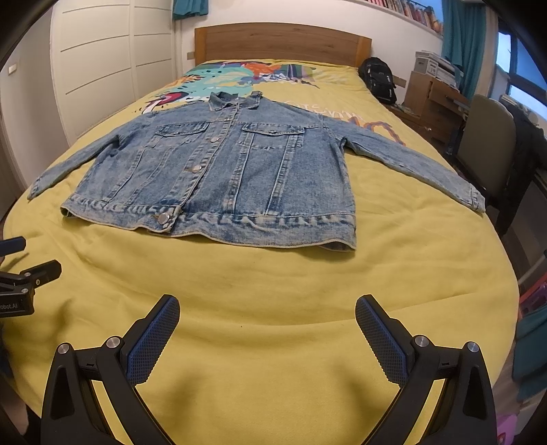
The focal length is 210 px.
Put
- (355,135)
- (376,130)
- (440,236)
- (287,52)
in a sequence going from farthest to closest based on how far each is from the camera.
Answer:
(287,52), (376,130), (355,135), (440,236)

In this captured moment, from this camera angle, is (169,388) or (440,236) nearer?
(169,388)

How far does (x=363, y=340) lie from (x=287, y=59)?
1.986 m

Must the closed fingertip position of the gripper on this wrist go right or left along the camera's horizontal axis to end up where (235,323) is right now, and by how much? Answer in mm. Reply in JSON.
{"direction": "left", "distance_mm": 32}

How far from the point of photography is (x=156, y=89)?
134.5 cm

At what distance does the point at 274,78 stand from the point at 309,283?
129.1 centimetres

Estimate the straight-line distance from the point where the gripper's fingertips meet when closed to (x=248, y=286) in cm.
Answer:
7.4

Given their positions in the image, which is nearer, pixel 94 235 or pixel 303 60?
pixel 94 235

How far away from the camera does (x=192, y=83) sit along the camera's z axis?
93.1 centimetres

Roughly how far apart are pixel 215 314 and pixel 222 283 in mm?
32

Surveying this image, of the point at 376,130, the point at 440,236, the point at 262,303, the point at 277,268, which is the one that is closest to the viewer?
the point at 262,303

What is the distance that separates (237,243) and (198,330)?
10.1 cm

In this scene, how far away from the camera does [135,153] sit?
352mm

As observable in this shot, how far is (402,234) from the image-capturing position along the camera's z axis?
0.802ft

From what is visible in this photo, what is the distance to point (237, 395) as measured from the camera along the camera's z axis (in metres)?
0.127

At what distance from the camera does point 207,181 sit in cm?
28.9

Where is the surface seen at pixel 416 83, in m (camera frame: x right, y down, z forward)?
(1.306, -1.333, 1.156)

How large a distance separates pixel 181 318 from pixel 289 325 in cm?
9.9

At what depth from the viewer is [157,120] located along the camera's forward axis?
47.0 cm

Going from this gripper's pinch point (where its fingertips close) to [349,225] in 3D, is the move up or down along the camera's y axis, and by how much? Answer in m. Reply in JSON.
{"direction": "up", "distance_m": 0.046}

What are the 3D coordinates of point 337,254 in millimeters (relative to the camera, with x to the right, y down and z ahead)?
(74, 23, 223)

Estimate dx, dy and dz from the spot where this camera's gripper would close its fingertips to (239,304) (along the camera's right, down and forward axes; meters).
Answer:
(-0.029, 0.029, 0.057)

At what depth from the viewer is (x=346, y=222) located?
0.227m

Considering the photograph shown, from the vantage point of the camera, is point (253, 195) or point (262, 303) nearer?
point (262, 303)

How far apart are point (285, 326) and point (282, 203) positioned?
0.496ft

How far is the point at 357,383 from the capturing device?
0.132m

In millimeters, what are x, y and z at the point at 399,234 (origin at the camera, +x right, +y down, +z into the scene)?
(174, 1, 244)
